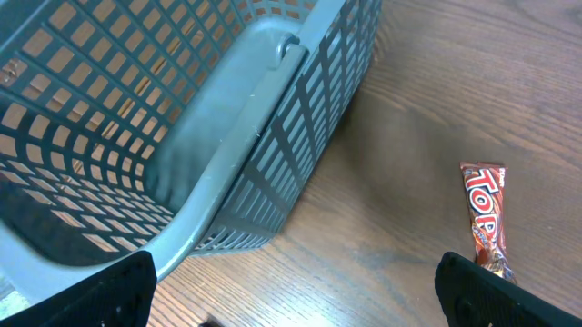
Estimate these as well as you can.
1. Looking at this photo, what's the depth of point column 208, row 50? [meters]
0.462
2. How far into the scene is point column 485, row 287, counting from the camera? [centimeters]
7.3
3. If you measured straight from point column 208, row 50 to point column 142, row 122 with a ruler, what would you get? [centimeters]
15.2
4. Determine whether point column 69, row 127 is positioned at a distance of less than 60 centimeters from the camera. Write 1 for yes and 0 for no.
1
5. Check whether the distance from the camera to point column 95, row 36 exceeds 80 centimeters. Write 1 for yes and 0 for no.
0
